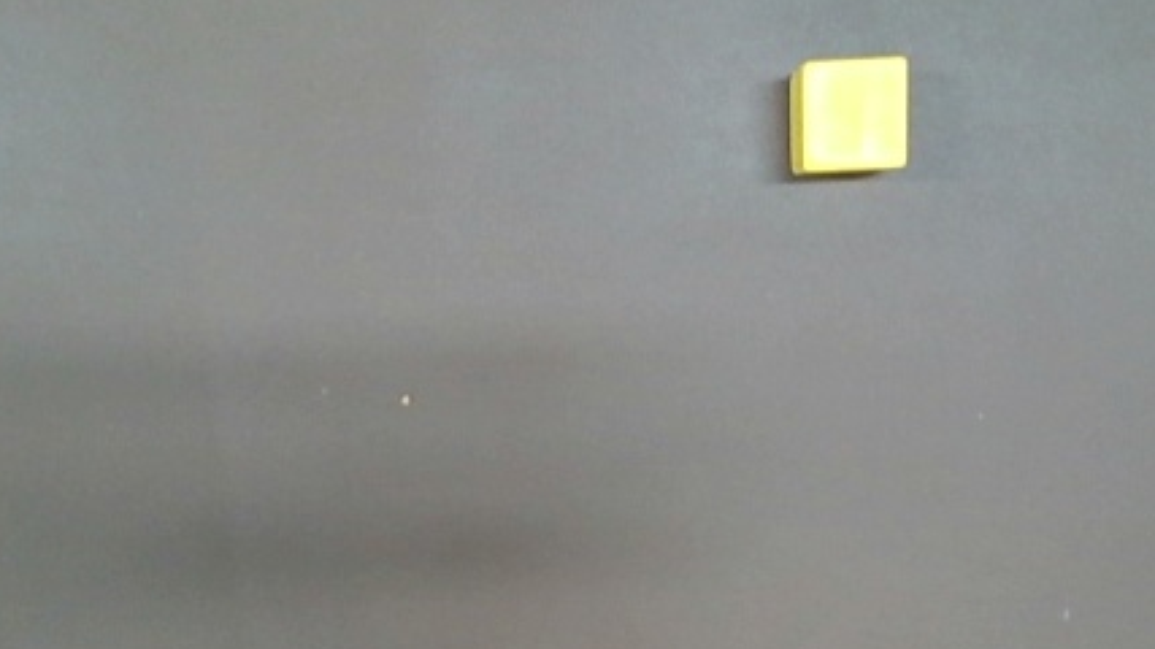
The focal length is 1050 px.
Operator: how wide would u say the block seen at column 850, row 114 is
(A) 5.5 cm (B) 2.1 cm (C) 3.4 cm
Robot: (A)
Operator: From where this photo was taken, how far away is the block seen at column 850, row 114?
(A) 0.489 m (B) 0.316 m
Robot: (A)
